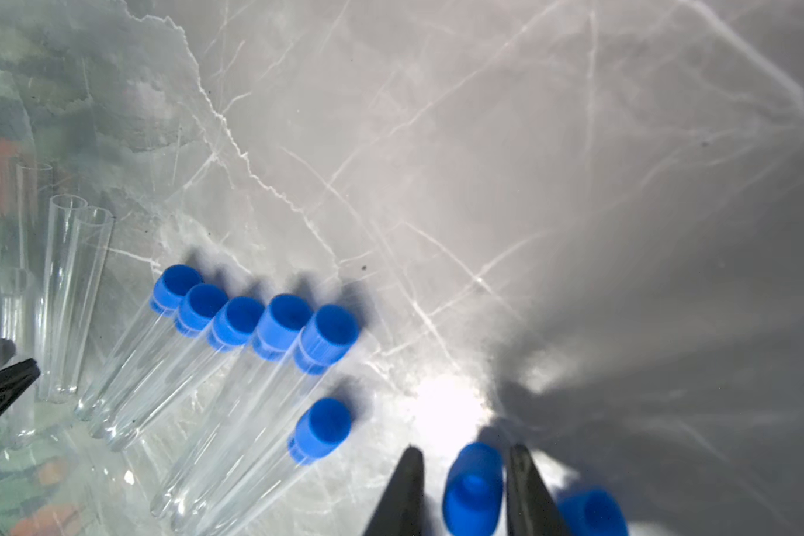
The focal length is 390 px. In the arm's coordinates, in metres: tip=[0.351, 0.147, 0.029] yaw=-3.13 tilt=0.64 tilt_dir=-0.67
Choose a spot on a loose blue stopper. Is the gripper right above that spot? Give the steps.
Loose blue stopper: at (473, 494)
Spot straight below the gripper: (458, 466)
Gap right in the picture ≈ 0.005 m
Gap up in the picture ≈ -0.004 m
Picture right, in the arm's axes = (cos(yaw), sin(yaw)) = (cos(-3.13), sin(-3.13)) = (-1.000, -0.012)
Picture up, in the arm's axes = (-sin(yaw), cos(yaw)) = (0.012, -1.000)
Move = gap right × picture right + gap up × picture up = 0.005 × (-1.000, -0.012) + (-0.004) × (0.012, -1.000) = (-0.005, 0.004) m
Target = tip + move = (0.351, 0.147) + (-0.005, 0.004) = (0.346, 0.151) m
Distance to move = √((-0.005)² + 0.004²) = 0.006 m
Lined up (within 0.02 m)? 0.006 < 0.02, so yes
